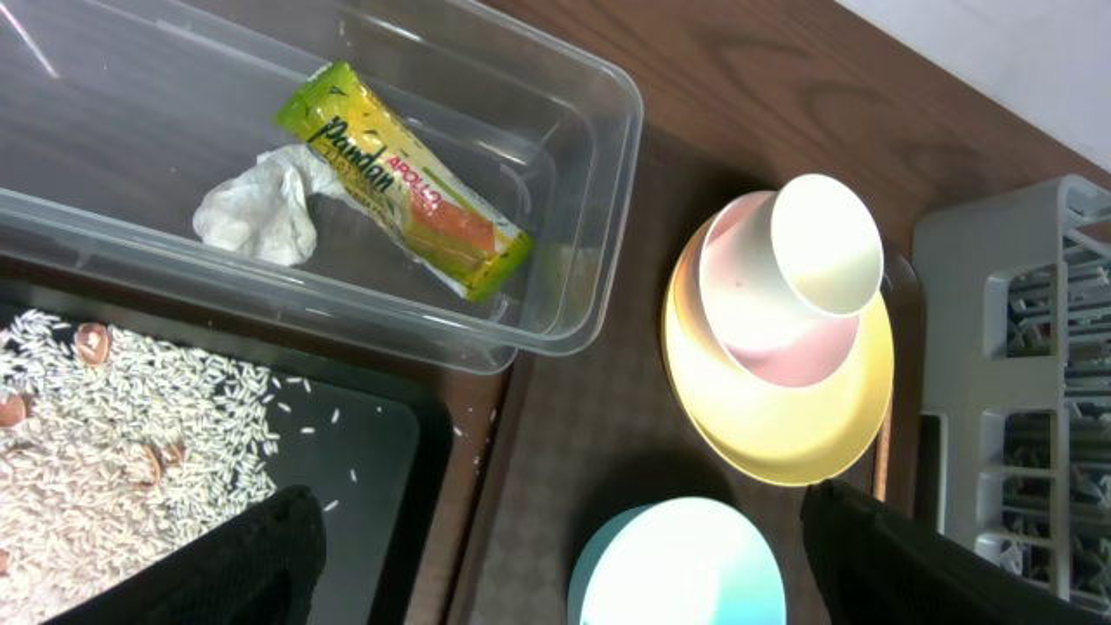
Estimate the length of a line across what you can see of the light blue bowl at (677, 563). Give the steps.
Physical size ~ 11.0 cm
Edge pixels: (578, 561), (775, 561)
Size in the image = 775 - 578 = 197 px
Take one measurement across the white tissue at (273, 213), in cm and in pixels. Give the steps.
Physical size ~ 4.6 cm
Edge pixels: (243, 173), (306, 258)
Size in the image = sqrt((306 - 243)**2 + (258 - 173)**2) = 106 px
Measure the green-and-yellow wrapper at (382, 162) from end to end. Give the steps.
Physical size ~ 13.2 cm
Edge pixels: (303, 87), (504, 279)
Size in the image = sqrt((504 - 303)**2 + (279 - 87)**2) = 278 px
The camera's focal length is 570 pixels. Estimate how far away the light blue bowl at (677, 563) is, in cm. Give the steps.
Distance = focal length * physical size / size in the image = 570 * 11.0 / 197 = 31.8 cm
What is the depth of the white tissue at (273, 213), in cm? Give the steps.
Distance = focal length * physical size / size in the image = 570 * 4.6 / 106 = 24.7 cm
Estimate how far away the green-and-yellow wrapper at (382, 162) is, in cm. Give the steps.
Distance = focal length * physical size / size in the image = 570 * 13.2 / 278 = 27.1 cm
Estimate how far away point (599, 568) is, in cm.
30.0
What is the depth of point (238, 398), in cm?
26.4
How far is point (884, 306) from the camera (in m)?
0.397
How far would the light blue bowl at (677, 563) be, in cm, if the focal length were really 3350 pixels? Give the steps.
Distance = focal length * physical size / size in the image = 3350 * 11.0 / 197 = 187.1 cm
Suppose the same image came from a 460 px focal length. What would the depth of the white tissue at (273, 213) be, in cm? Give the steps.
Distance = focal length * physical size / size in the image = 460 * 4.6 / 106 = 20.0 cm
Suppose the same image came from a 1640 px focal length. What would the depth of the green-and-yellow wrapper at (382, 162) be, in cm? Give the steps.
Distance = focal length * physical size / size in the image = 1640 * 13.2 / 278 = 77.9 cm
